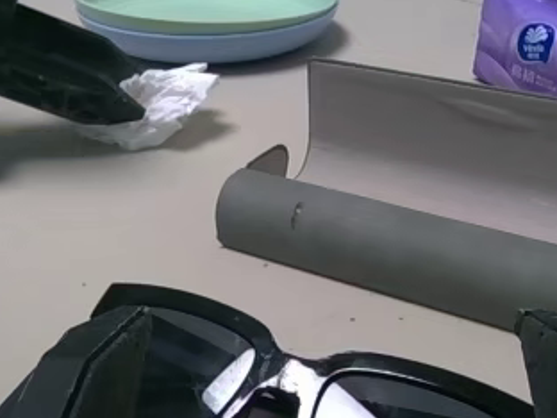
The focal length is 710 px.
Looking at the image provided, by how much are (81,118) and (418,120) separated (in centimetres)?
16.0

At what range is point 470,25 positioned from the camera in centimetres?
56.1

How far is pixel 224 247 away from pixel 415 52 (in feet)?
0.92

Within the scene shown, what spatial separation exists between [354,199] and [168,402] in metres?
0.11

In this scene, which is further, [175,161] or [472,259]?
[175,161]

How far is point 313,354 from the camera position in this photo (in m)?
0.22

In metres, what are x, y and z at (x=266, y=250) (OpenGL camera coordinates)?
(-0.004, -0.016, -0.270)

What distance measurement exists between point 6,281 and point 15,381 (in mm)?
56

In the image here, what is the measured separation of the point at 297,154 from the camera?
35.4cm

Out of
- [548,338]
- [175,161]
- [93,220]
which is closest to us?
[548,338]

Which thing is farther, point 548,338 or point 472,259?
point 472,259

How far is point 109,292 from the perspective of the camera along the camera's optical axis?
22.2 cm

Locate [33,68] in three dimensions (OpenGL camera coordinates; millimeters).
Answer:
(-111, 64, -322)

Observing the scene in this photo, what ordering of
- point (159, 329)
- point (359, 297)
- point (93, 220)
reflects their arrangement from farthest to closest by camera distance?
1. point (93, 220)
2. point (359, 297)
3. point (159, 329)

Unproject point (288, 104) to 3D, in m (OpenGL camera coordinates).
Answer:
(0.006, 0.060, -0.412)

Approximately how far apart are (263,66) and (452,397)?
32.8 centimetres

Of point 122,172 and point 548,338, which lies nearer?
point 548,338

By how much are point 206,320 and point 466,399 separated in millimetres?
77

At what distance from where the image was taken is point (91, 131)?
1.176 feet

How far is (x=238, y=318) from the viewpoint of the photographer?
20.3cm

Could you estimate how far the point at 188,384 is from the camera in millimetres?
192

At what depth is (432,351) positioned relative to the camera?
0.23 meters

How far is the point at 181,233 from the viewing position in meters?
0.28
